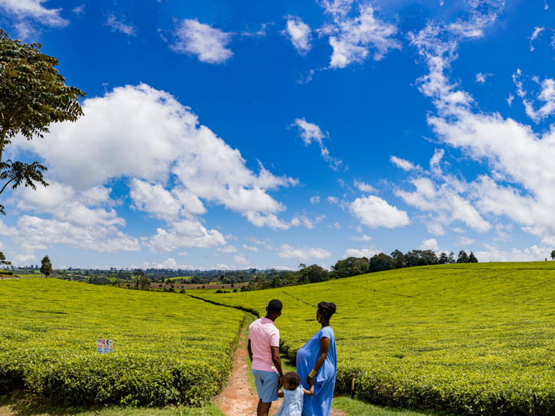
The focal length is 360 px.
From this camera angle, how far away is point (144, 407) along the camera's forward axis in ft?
32.1

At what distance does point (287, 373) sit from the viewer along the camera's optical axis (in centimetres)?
644

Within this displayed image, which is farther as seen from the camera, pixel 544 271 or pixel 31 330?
pixel 544 271

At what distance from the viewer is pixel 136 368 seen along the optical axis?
10.8 m

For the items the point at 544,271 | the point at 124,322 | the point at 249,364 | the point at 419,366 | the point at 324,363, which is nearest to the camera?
the point at 324,363

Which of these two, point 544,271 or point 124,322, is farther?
point 544,271

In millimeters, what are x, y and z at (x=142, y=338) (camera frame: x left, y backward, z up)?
(7559, -19457, -7253)

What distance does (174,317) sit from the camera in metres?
35.3

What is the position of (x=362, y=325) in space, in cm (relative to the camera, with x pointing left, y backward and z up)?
(-691, -3164, -984)

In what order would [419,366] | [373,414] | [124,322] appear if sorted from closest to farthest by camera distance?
[373,414] < [419,366] < [124,322]

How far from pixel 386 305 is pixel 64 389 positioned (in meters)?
45.8

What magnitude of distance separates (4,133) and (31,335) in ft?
33.2

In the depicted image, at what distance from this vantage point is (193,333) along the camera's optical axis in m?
22.2

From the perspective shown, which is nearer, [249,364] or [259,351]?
[259,351]

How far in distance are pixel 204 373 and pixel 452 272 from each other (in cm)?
7961

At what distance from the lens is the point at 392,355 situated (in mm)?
17124

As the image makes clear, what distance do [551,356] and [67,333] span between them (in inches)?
875

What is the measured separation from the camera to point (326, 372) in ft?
21.4

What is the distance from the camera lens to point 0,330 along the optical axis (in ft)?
57.0

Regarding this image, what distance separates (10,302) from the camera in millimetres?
35198

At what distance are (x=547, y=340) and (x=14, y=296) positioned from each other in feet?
165

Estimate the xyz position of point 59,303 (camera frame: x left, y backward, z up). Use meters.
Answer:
(25.85, -40.10, -11.33)

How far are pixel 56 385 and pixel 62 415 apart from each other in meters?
1.14
